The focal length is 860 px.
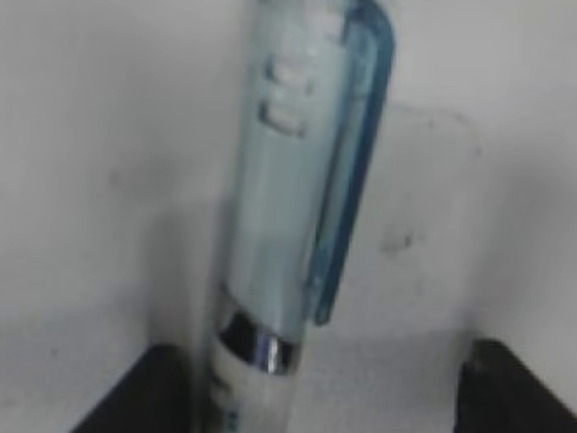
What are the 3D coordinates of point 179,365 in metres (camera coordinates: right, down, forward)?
(-0.014, 0.019, 0.110)

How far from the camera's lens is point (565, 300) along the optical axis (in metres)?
0.12

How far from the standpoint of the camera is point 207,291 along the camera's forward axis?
11.6 centimetres

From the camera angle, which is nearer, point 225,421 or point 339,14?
point 339,14

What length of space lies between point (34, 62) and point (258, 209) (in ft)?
0.10

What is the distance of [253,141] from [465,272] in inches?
1.41

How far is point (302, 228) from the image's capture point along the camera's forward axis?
4.06 inches

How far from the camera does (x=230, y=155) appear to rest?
4.17 inches

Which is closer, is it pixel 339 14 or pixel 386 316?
pixel 339 14

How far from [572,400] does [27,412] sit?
0.08 meters

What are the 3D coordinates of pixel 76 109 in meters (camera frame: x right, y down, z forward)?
(-0.025, -0.013, 0.103)

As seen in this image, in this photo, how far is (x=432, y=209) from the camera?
111mm

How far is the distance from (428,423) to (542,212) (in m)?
0.04

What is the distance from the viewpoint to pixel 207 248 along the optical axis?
0.369 feet

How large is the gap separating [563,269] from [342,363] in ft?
0.11

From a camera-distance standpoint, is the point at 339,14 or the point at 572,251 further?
the point at 572,251

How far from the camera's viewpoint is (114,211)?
109 mm

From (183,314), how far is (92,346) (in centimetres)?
1.3

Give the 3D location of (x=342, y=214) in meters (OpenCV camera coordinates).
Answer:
(0.007, 0.000, 0.104)

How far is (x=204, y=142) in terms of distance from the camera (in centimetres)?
10.5

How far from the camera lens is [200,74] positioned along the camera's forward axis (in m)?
0.10
